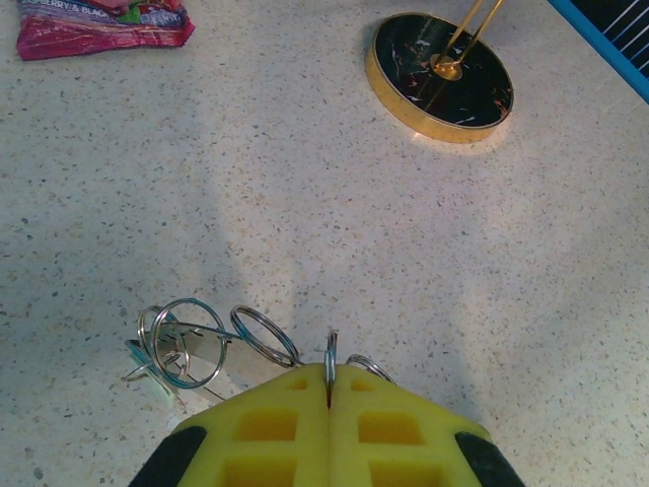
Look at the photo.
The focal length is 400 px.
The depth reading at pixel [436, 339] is 0.281 m.
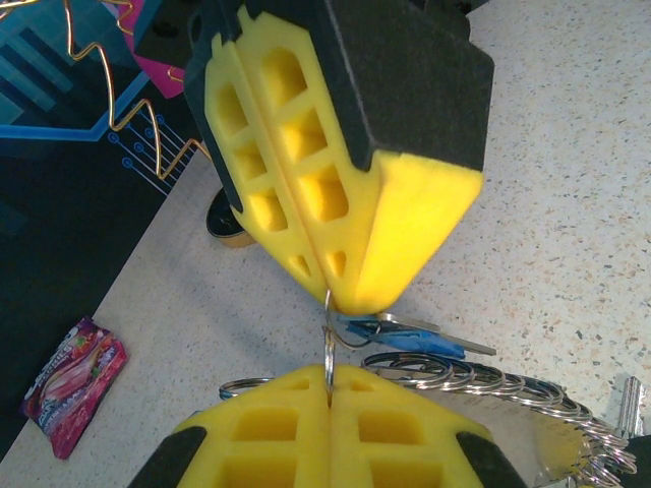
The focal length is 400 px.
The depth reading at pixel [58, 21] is 0.588 m.
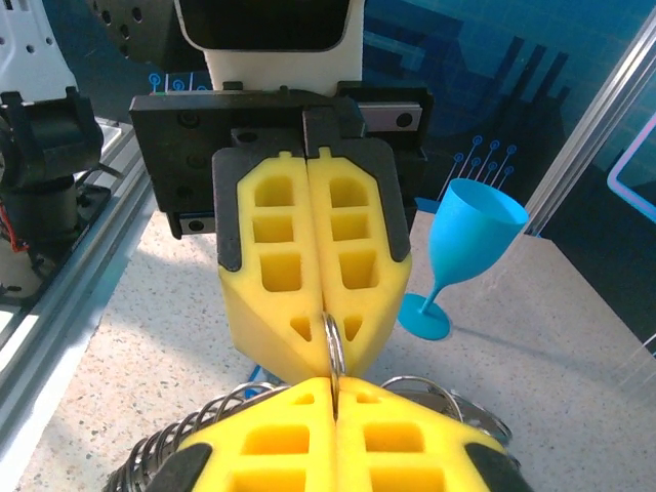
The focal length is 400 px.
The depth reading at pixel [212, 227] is 0.157 m.
